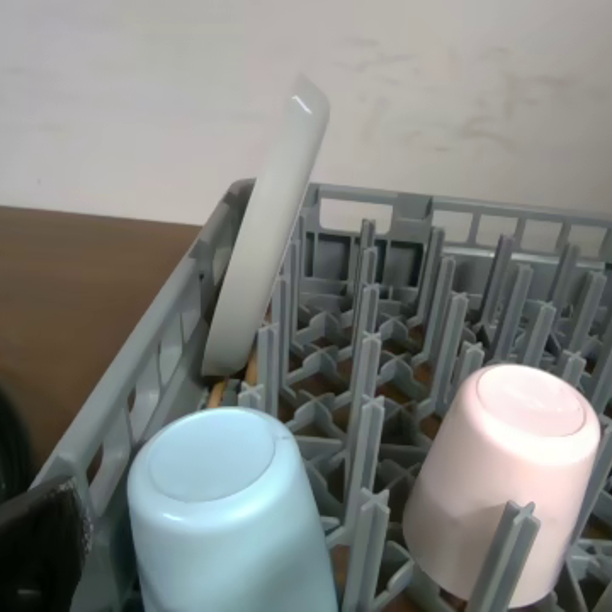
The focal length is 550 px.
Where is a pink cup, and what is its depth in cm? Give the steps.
Position in the image: (517, 436)
Endpoints: (427, 459), (578, 510)
Span in pixels = sqrt((578 - 427)**2 + (510 - 459)**2) = 159 px
Physical span ~ 6.3 cm
Distance from the camera = focal length * physical span / span in pixels = 550 * 6.3 / 159 = 21.8 cm
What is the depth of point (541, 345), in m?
0.352
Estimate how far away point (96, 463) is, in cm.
22.6
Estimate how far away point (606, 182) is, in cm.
60.1
